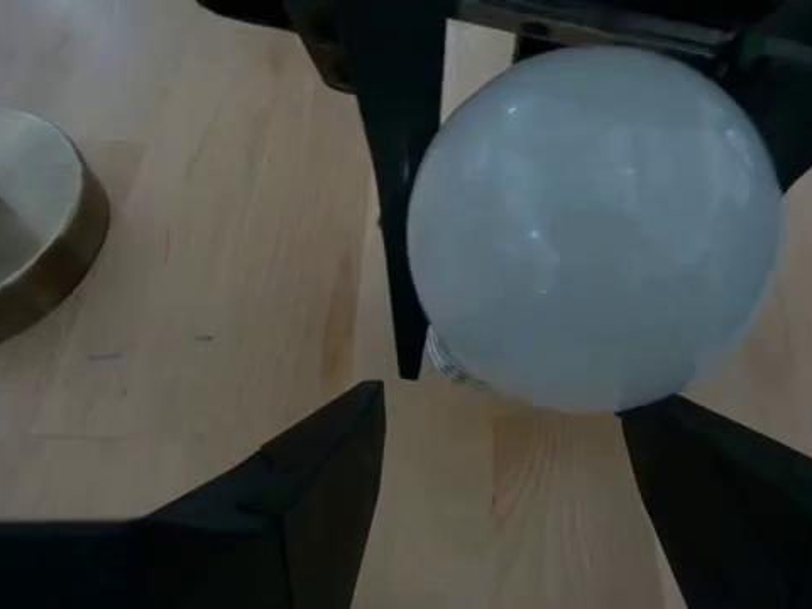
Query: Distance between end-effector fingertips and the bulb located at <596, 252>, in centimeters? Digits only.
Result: 4.7
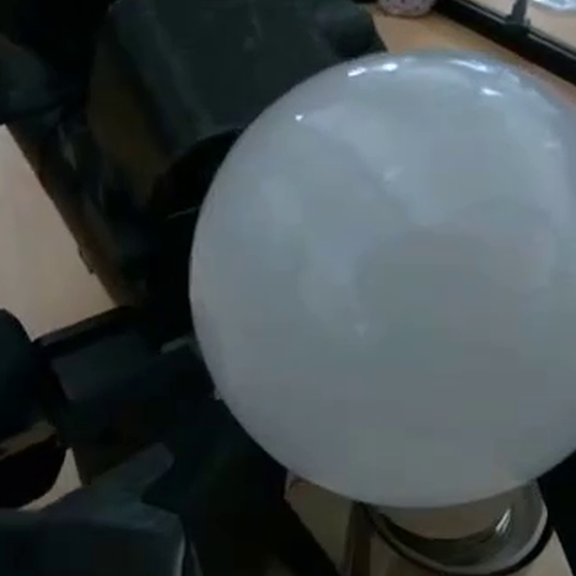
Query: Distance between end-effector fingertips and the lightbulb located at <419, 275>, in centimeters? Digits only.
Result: 4.8
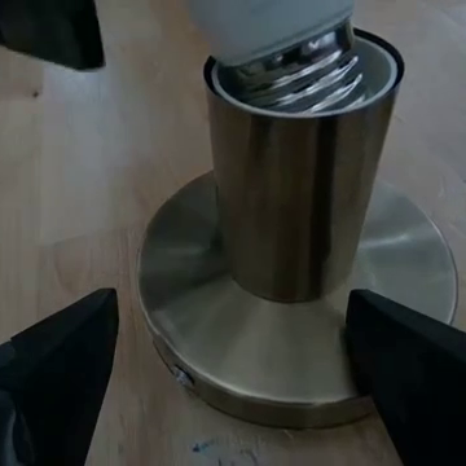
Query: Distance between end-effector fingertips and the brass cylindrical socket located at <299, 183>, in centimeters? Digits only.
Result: 3.6
